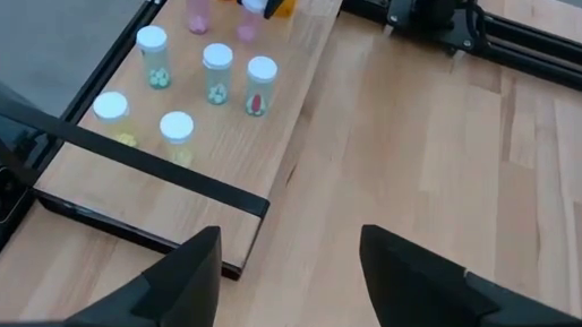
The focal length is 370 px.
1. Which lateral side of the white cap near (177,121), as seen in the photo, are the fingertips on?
Right
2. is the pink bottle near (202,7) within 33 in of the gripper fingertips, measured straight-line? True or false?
True
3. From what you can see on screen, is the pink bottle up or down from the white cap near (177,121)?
Up
